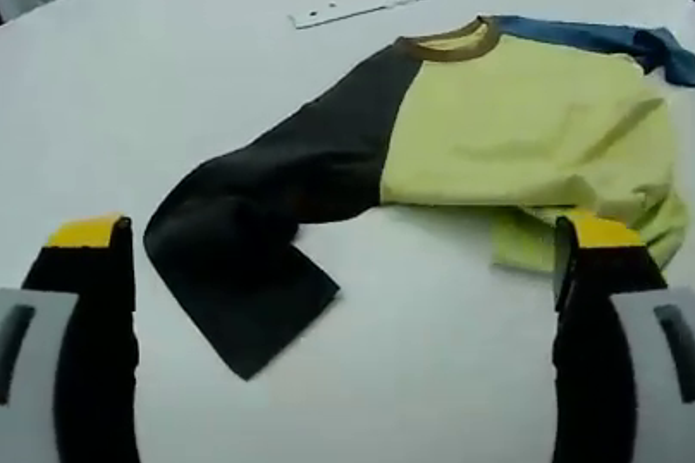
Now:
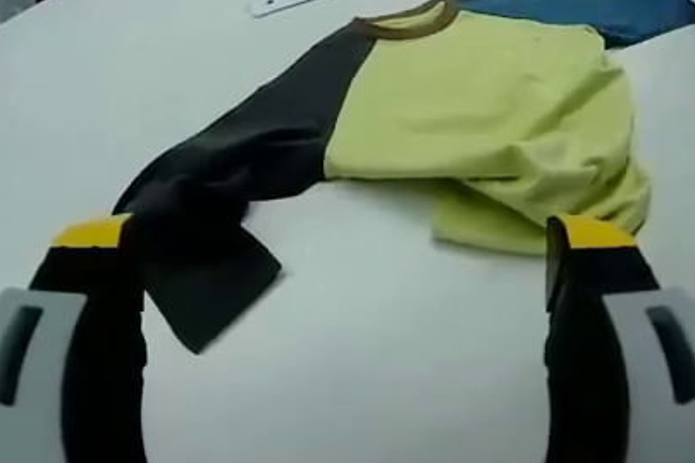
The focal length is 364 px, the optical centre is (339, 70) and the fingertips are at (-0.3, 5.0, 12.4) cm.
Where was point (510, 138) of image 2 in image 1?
[563, 166]
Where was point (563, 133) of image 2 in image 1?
[611, 161]
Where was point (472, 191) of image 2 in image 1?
[533, 220]
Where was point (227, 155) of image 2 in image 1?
[276, 174]
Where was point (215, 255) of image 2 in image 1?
[267, 277]
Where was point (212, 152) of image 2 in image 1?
[259, 169]
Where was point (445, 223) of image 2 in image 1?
[505, 252]
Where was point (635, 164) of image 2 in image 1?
[675, 191]
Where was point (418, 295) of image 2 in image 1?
[478, 322]
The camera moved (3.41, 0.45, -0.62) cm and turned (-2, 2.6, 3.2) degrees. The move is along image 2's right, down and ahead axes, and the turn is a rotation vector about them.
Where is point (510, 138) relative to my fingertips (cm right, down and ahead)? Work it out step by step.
In image 1: (563, 166)
Lens distortion: too large to triangulate
Depth ≈ 26.1 cm
Right of the camera ≈ 13.4 cm
Down from the camera ≈ 5.4 cm
Offset = (right, down, depth) - fingertips = (13.4, 5.4, 26.1) - (-0.3, 5.0, 12.4) = (13.7, 0.4, 13.7) cm
Would the fingertips close on that exact spot? no
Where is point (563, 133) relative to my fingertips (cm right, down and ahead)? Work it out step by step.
In image 1: (611, 161)
Lens distortion: too large to triangulate
Depth ≈ 23.6 cm
Right of the camera ≈ 17.0 cm
Down from the camera ≈ 4.8 cm
Offset = (right, down, depth) - fingertips = (17.0, 4.8, 23.6) - (-0.3, 5.0, 12.4) = (17.3, -0.2, 11.2) cm
Would the fingertips close on that exact spot? no
